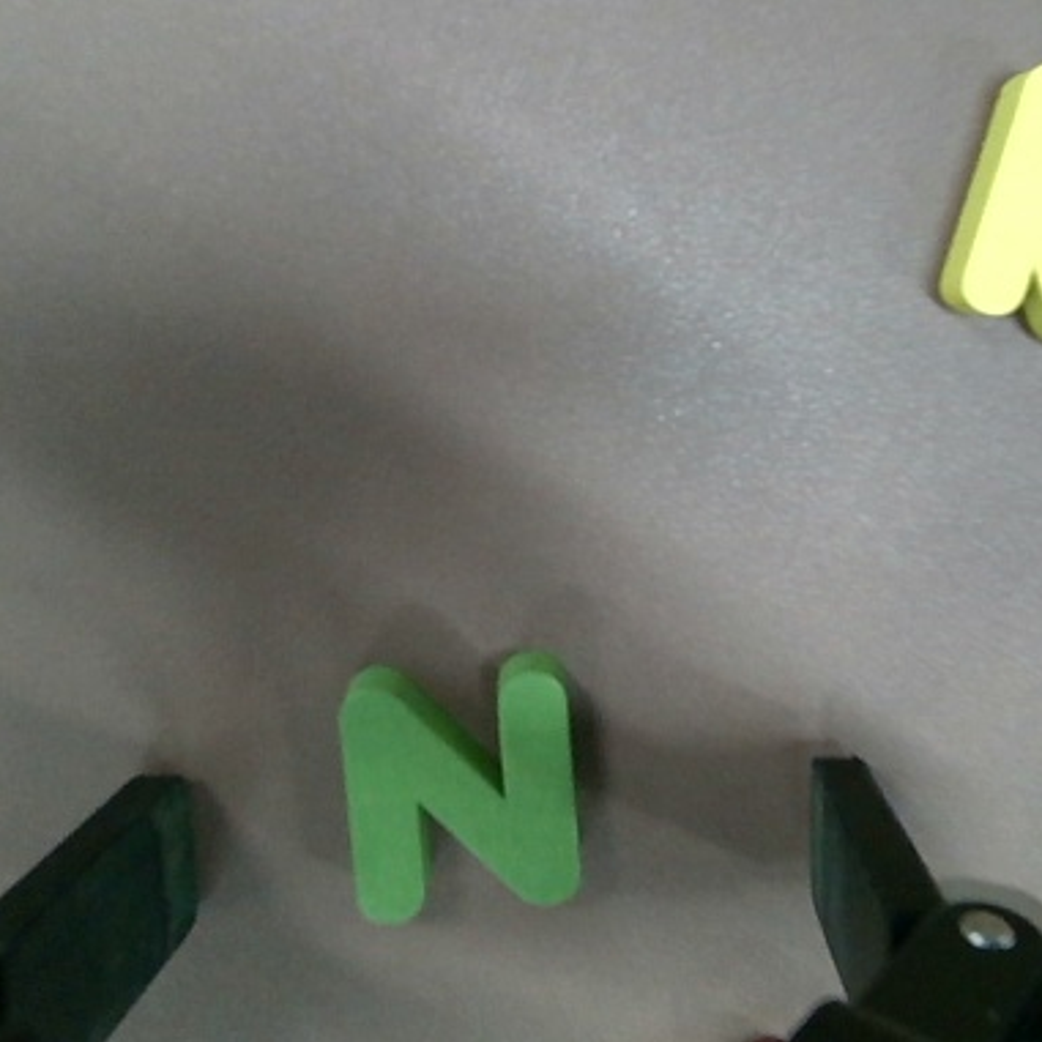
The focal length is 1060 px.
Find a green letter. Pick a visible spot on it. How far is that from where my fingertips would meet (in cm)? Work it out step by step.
Where the fingertips would meet: at (501, 780), depth ~ 16.4 cm
Green letter: at (417, 772), depth ~ 13.4 cm
Forward = object depth - fingertip depth = 13.4 - 16.4 = -3.0 cm
Right of the fingertips ~ -0.9 cm
Down from the fingertips ~ -1.2 cm
Distance = sqrt(forward**2 + right**2 + down**2) = sqrt((-3.0)**2 + (-0.9)**2 + (-1.2)**2) = 3.4 cm
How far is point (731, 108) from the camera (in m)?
0.139
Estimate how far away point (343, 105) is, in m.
0.134
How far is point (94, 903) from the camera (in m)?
0.120
